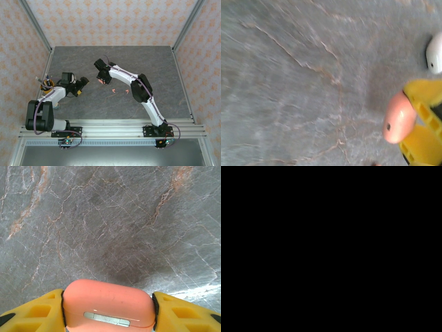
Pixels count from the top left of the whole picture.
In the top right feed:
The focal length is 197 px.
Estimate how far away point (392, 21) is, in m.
0.21
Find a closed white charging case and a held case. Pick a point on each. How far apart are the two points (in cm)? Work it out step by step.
Closed white charging case: at (439, 52), depth ≈ 27.8 cm
Held case: at (398, 117), depth ≈ 17.8 cm
Difference across the image ≈ 13.5 cm
Depth difference = 27.8 − 17.8 = 10.0 cm
Straight-line distance = √(difference across the image² + depth difference²) = √(13.5² + 10.0²) = 16.8 cm
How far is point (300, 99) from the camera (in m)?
0.15
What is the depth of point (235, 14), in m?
0.11
